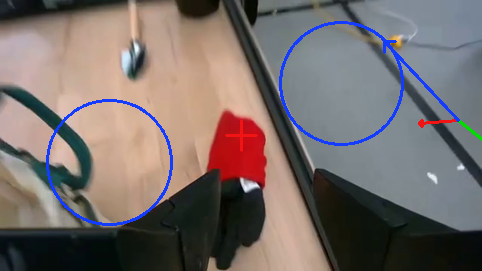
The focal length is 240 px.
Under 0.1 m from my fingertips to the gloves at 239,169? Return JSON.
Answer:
{"estimate": false}
